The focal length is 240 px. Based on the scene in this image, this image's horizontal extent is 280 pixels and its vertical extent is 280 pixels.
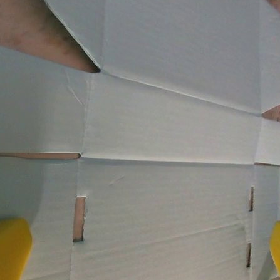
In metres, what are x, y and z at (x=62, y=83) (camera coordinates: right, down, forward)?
(-0.034, -0.024, 0.106)

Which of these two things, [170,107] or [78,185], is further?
[170,107]

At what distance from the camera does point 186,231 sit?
15.2cm

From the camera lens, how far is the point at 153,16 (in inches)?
5.36

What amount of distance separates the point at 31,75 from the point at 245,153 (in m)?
0.157

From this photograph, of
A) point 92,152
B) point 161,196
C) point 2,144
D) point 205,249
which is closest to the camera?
point 2,144

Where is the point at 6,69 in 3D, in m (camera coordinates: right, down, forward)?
(-0.051, -0.027, 0.095)

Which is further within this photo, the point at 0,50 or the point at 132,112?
the point at 132,112

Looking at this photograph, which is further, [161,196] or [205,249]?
[205,249]

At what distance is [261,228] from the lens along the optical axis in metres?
0.205

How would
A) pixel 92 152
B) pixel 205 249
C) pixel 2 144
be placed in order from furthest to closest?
pixel 205 249
pixel 92 152
pixel 2 144

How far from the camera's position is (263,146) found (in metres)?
0.202

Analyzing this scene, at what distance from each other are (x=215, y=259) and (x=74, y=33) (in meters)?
0.167

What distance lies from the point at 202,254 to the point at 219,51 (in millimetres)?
139

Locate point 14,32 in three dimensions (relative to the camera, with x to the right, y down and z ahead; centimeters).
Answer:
(-4.9, -4.2, 9.6)

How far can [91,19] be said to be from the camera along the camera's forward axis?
0.115 m

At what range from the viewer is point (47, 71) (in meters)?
0.103

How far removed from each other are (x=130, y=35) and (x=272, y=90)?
0.151 meters

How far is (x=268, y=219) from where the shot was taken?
21.2 centimetres

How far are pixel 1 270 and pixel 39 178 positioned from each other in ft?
0.114

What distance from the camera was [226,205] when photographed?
17.6cm

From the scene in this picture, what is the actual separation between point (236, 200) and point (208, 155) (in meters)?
0.049

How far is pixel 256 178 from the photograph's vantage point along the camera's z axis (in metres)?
0.198
